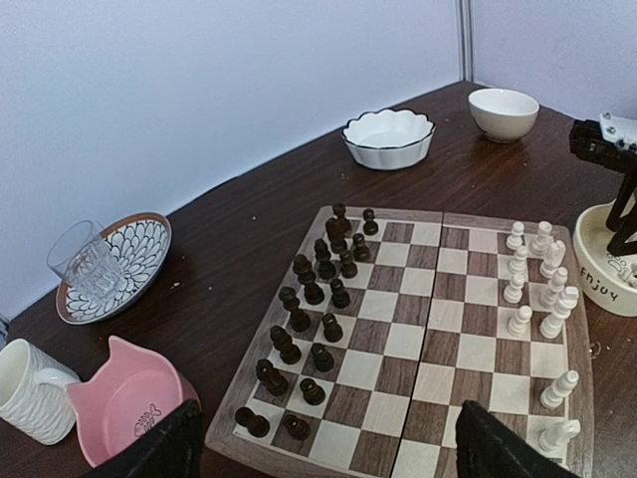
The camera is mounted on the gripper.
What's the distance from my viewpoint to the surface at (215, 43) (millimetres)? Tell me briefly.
From the viewpoint of this photo, the surface at (215, 43) is 438 mm away.
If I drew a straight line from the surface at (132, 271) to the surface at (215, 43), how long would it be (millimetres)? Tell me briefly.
A string stretched from the surface at (132, 271) to the surface at (215, 43) would measure 367 mm.
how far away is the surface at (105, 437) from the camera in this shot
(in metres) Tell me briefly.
The surface at (105, 437) is at a depth of 0.241 m.
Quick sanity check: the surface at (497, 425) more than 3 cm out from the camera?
Yes
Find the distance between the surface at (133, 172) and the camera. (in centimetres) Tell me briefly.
In camera coordinates, the surface at (133, 172) has a depth of 47.3 cm.
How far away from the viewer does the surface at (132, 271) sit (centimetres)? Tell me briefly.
Looking through the camera, the surface at (132, 271) is about 41.4 cm away.
